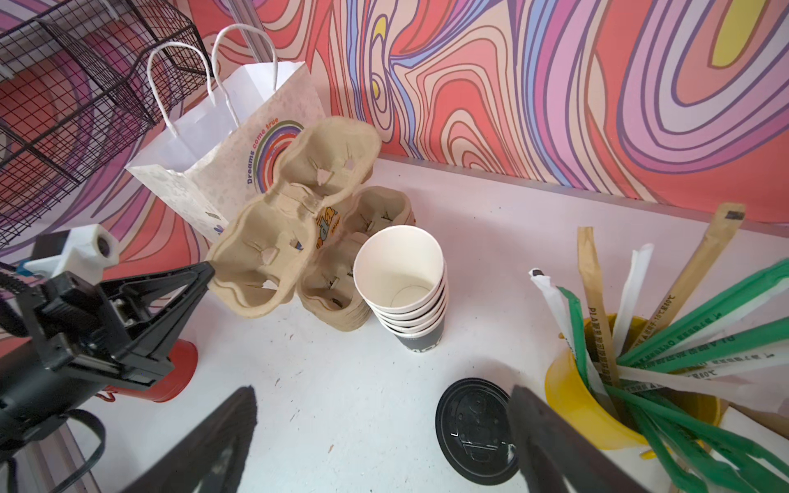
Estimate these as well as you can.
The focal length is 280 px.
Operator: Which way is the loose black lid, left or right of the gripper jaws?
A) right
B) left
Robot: A
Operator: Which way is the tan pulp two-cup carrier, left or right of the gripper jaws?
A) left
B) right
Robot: A
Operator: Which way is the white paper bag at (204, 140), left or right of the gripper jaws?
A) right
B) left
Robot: B
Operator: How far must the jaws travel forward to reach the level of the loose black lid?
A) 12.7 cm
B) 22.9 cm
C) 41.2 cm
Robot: A
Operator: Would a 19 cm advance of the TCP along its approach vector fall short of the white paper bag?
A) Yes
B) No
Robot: A
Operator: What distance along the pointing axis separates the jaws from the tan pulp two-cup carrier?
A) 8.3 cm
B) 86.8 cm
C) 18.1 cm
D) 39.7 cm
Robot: C
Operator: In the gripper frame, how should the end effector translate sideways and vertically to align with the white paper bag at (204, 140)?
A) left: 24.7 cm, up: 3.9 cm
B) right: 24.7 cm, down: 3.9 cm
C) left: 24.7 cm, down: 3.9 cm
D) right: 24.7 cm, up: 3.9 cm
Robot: A
